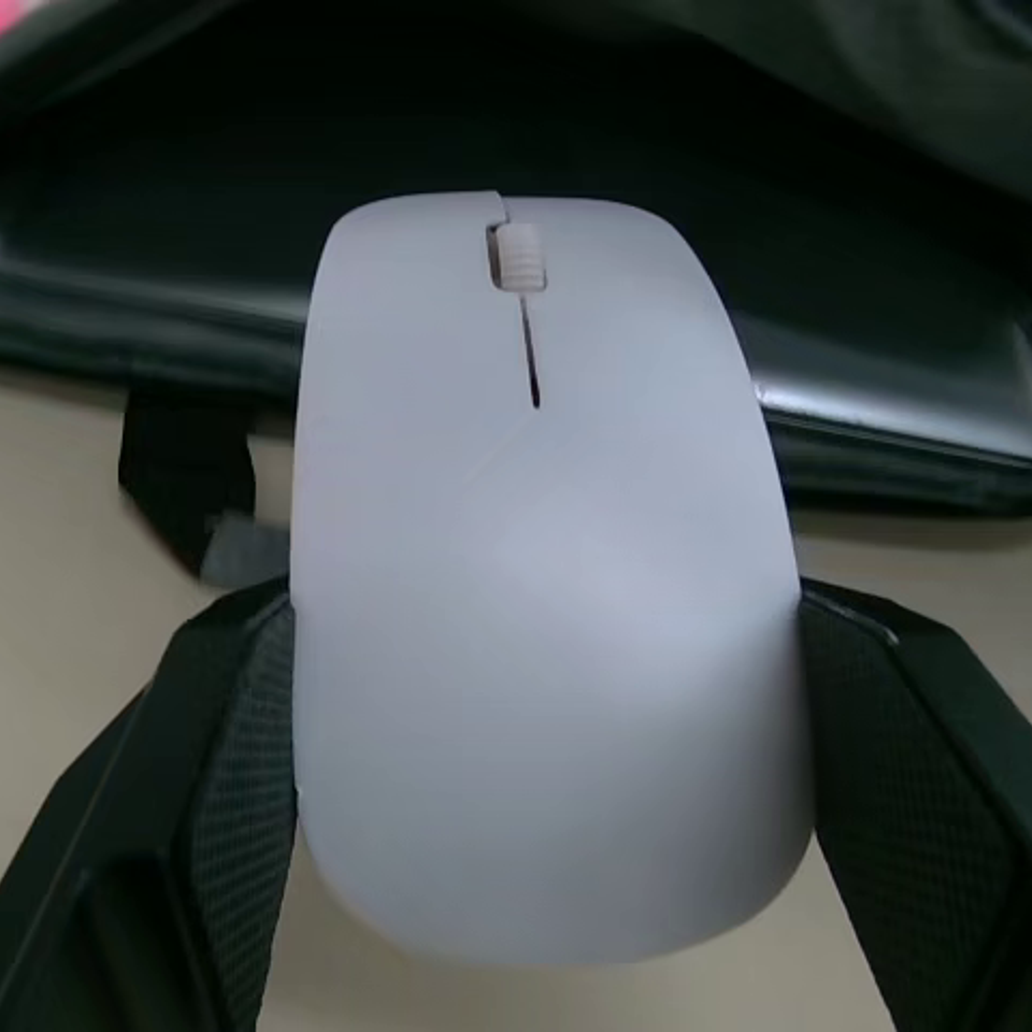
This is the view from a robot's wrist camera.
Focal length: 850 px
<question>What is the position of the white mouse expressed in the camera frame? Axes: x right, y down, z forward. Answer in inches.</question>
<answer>(0.4, 0.9, 3.3)</answer>
